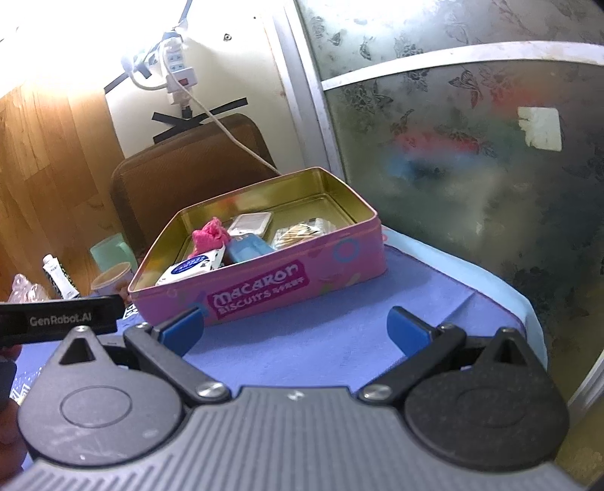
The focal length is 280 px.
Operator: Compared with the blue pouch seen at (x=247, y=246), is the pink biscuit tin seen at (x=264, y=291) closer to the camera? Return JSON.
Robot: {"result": true}
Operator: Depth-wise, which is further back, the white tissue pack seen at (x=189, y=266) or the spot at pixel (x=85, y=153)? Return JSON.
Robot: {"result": "spot at pixel (x=85, y=153)"}
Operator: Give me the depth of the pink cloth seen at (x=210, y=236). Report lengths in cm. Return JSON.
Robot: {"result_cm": 38.3}
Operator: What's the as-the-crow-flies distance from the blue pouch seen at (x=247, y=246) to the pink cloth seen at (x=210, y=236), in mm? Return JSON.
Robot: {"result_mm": 65}
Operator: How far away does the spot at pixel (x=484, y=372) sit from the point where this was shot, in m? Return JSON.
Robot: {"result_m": 0.054}
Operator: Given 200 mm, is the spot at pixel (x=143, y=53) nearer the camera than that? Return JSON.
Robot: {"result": false}
